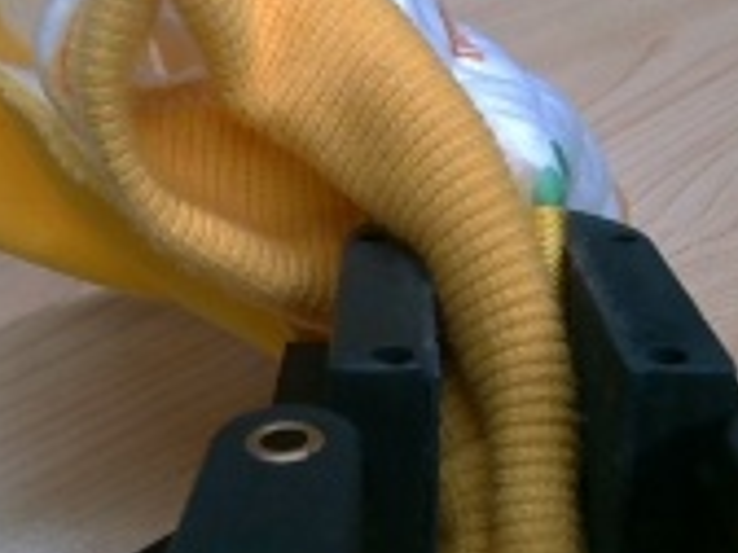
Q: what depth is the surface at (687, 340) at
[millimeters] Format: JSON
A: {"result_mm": 79}
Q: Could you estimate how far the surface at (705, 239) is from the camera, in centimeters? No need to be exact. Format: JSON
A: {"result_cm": 28}
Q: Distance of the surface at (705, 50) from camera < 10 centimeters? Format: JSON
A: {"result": false}
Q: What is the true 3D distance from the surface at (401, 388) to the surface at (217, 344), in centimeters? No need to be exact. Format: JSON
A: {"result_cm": 16}
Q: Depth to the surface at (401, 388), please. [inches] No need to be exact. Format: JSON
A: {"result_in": 3}
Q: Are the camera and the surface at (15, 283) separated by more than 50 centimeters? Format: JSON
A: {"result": false}
